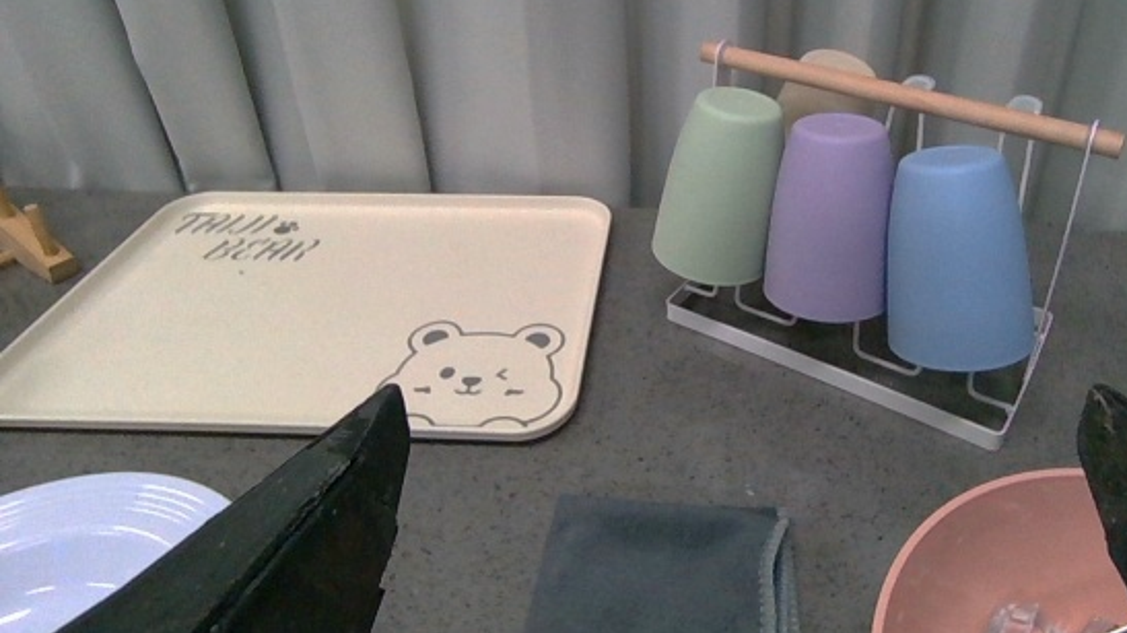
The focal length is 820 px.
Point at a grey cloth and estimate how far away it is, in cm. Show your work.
Position in the image: (660, 603)
Edge pixels: (530, 601), (798, 601)
Span in pixels = 798 − 530 = 268 px
Physical span ≈ 12.4 cm
Depth = focal length × physical span / span in pixels = 820 × 12.4 / 268 = 37.9 cm
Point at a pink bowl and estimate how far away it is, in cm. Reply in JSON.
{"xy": [1008, 582], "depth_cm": 33.4}
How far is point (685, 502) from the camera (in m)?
0.439
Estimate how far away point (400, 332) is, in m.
0.562
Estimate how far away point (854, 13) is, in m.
0.630
